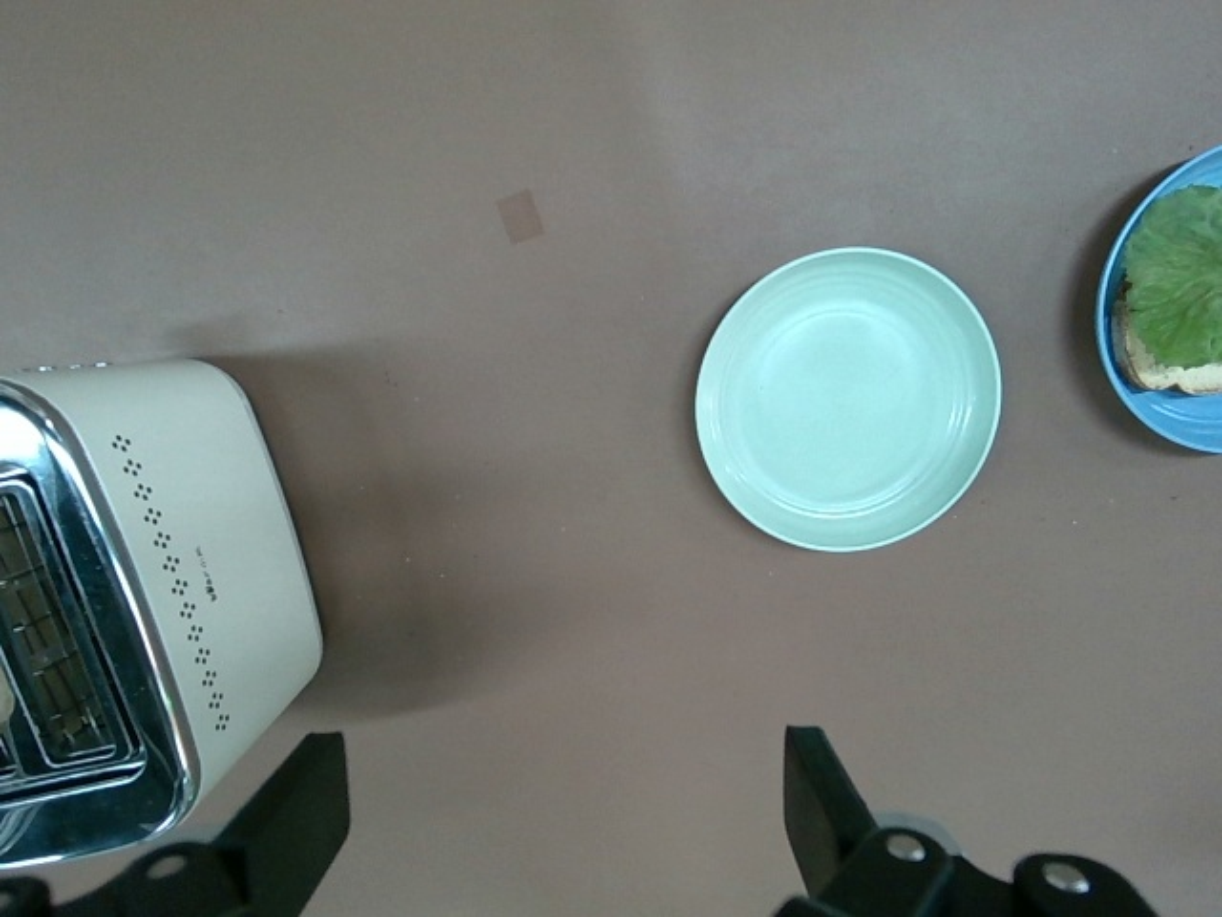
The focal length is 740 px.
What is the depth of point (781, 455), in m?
0.506
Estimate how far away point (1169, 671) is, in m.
0.539
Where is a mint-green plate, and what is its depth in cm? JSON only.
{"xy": [850, 383], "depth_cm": 49.7}
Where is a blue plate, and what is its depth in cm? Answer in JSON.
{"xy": [1186, 419], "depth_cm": 49.3}
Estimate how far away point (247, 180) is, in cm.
48.4
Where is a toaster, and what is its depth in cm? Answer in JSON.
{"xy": [159, 619], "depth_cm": 36.8}
